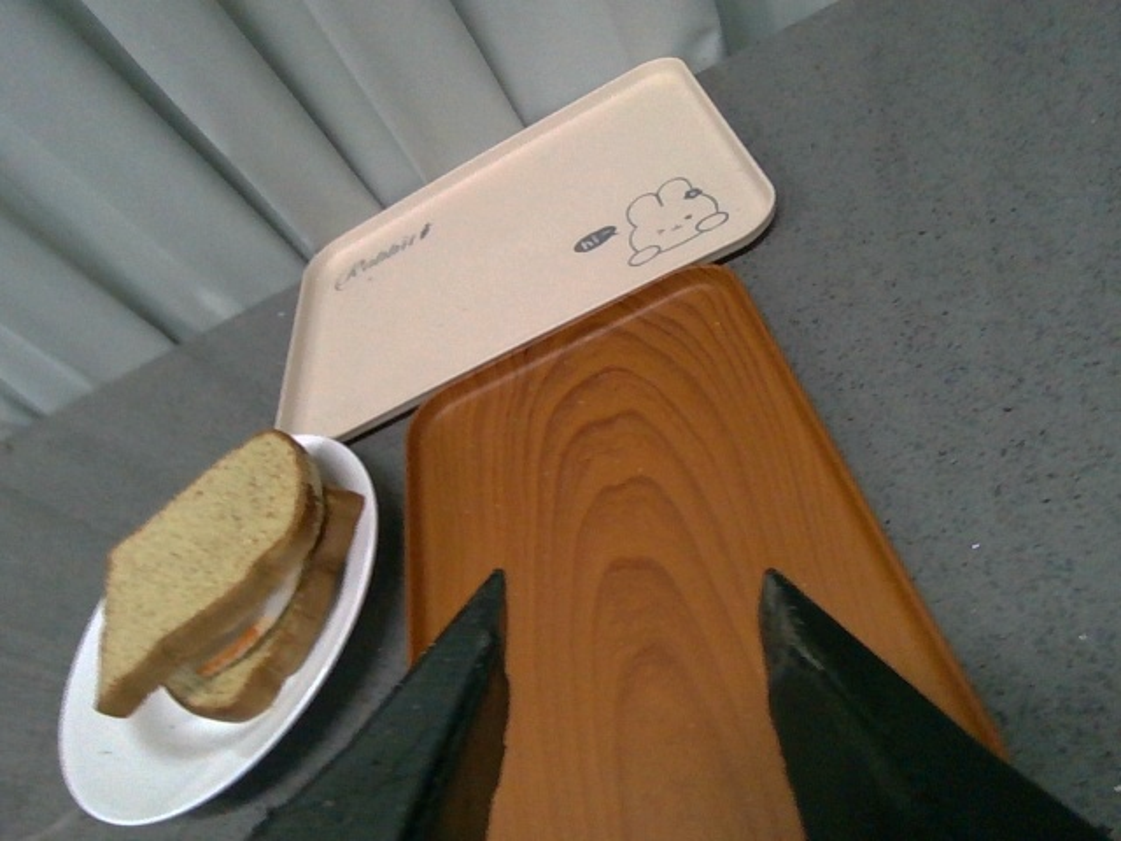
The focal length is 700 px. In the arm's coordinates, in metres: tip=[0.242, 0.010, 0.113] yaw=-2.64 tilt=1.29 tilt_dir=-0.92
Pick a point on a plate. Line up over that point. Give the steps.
Plate: at (114, 763)
Going straight down, the gripper lands: below the image
Gap right in the image ≈ -0.353 m
Gap up in the image ≈ 0.058 m
Image right, in the arm's axes = (cos(yaw), sin(yaw)) = (cos(-2.64), sin(-2.64)) = (-0.877, -0.481)
Image up, in the arm's axes = (-sin(yaw), cos(yaw)) = (0.481, -0.877)
Move = gap right * image right + gap up * image up = -0.353 * (-0.877, -0.481) + 0.058 * (0.481, -0.877) = (0.337, 0.119) m
Goal = tip + move = (0.242, 0.010) + (0.337, 0.119) = (0.579, 0.129) m
Distance to move = sqrt(0.337^2 + 0.119^2) = 0.357 m
Lined up to begin with (within 0.02 m)? 0.357 >= 0.02, so no
